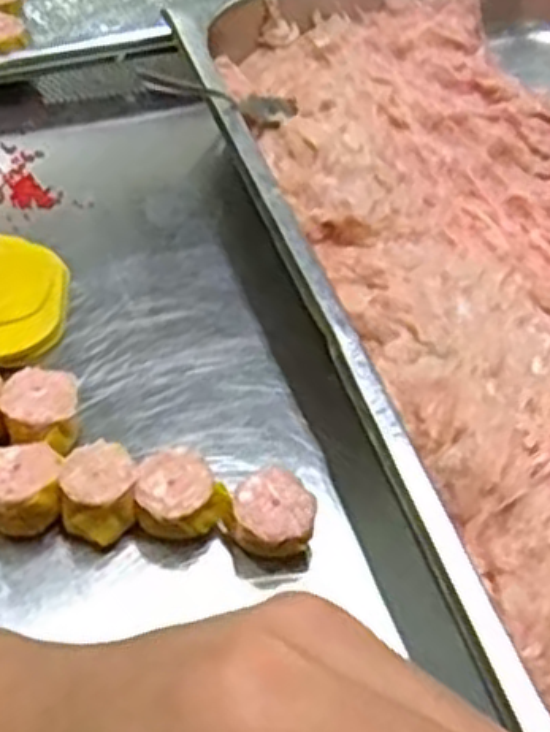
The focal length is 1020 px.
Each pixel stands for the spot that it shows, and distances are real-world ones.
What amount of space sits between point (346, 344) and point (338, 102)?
0.191 m

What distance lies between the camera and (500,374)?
0.497 metres

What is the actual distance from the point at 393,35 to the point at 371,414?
318mm

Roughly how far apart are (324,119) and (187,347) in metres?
0.161

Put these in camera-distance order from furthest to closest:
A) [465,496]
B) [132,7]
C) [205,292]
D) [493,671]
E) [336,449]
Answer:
[132,7] → [205,292] → [336,449] → [465,496] → [493,671]

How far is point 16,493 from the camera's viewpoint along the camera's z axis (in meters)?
0.463

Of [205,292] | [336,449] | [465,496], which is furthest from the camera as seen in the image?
[205,292]

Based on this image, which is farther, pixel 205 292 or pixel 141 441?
pixel 205 292

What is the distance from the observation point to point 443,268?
534mm

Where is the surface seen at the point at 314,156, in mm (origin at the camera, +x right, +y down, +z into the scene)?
(22, -119, 573)

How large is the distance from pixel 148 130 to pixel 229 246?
0.462ft

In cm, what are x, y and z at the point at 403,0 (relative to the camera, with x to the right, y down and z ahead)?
(8.7, -24.6, 67.4)

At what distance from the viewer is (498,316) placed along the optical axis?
523mm

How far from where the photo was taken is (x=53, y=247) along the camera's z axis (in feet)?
1.969

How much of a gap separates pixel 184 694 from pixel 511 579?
0.920 ft

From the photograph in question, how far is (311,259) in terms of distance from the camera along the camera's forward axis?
505mm

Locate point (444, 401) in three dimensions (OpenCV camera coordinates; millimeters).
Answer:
(79, 16, 479)

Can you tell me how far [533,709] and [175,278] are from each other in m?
0.302

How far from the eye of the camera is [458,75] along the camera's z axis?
65.8cm

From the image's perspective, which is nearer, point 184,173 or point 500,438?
point 500,438

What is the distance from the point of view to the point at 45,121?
0.683 meters

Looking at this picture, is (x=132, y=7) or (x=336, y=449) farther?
(x=132, y=7)

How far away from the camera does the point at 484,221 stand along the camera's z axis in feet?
1.935
